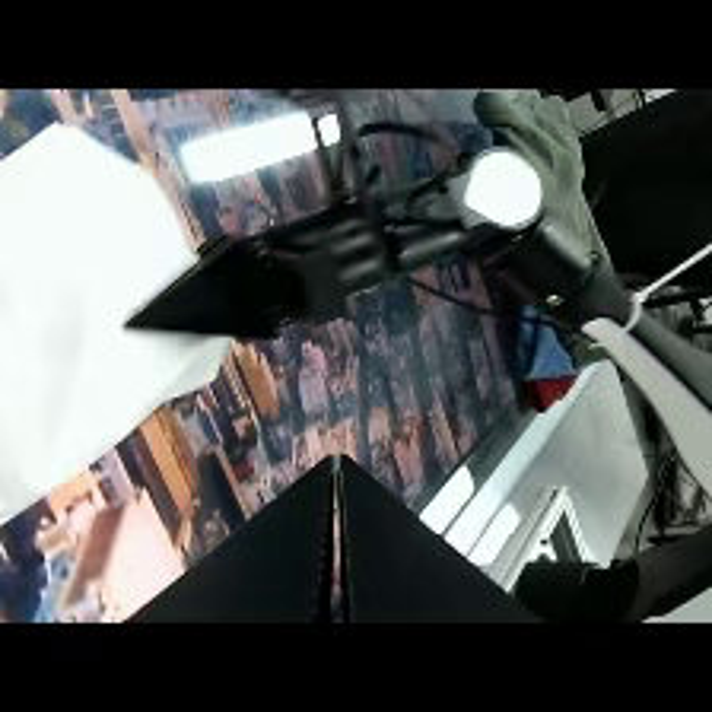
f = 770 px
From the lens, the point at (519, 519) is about 34.9 inches away.
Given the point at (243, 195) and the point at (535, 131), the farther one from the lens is the point at (535, 131).
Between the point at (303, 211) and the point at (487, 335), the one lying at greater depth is the point at (487, 335).
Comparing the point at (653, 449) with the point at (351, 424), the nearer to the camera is the point at (351, 424).
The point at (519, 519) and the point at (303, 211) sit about 17.8 inches from each other.
